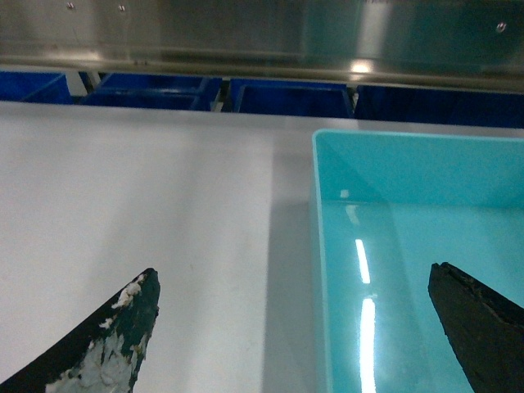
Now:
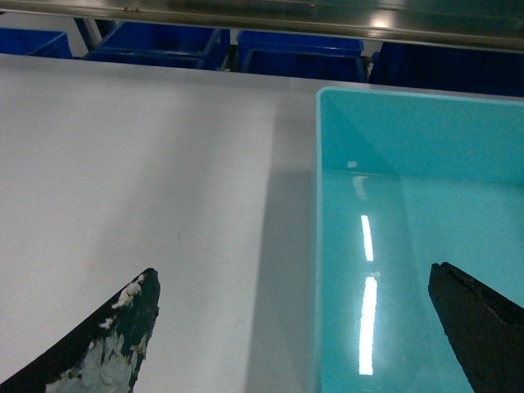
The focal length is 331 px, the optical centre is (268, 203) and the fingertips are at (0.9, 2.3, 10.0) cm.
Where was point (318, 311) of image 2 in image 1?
[327, 329]
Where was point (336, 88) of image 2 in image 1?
[330, 130]
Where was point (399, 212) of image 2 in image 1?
[390, 236]
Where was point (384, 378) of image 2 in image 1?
[387, 390]
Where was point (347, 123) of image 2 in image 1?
[341, 159]
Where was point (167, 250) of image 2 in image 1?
[178, 278]
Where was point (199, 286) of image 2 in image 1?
[211, 311]
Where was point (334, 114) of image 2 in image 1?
[329, 152]
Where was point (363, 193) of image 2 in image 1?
[356, 220]
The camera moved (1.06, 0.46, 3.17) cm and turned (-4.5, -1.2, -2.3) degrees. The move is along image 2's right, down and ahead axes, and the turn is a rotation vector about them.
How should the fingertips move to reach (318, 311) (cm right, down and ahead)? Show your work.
In image 1: (327, 329)
Lens distortion: small
Without the rotation = (327, 329) rotated by (4.5, 1.2, 2.3) degrees = (328, 303)
Parallax in x = 328 - 318 = 10 px
Pixels from centre = 328 - 268 = 60 px
Depth = (focal length · move right - pixels from centre · move ahead) / parallax = (331 · 1.06 - 60 · 3.17) / 10 = (350.86 - 190.2) / 10 = 160.66 / 10 = 16.1 cm
Right of the camera = (x - centre x) · depth / focal length = (318 - 268) · 16.1 / 331 = 2.4 cm
Down from the camera = (y - centre y) · depth / focal length = (311 - 203) · 16.1 / 331 = 5.3 cm
Offset = (right, down, depth) - fingertips = (2.4, 5.3, 16.1) - (0.9, 2.3, 10.0) = (1.5, 3.0, 6.1) cm
If I closed now, would that point be between the fingertips? no
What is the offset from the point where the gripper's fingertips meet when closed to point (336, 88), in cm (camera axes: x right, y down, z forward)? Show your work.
In image 1: (330, 130)
Lens distortion: small
Without the rotation = (330, 130) rotated by (4.5, 1.2, 2.3) degrees = (342, 105)
Parallax in y = 105 - 88 = 17 px
Pixels from centre = 105 - 203 = -98 px
Depth = (focal length · move down - pixels from centre · move ahead) / parallax = (331 · 0.46 - (-98) · 3.17) / 17 = (152.26 - (-310.66)) / 17 = 462.92 / 17 = 27.2 cm
Right of the camera = (x - centre x) · depth / focal length = (336 - 268) · 27.2 / 331 = 5.6 cm
Down from the camera = (y - centre y) · depth / focal length = (88 - 203) · 27.2 / 331 = -9.5 cm
Offset = (right, down, depth) - fingertips = (5.6, -9.5, 27.2) - (0.9, 2.3, 10.0) = (4.7, -11.8, 17.2) cm
If I closed now, would that point be between the fingertips? no
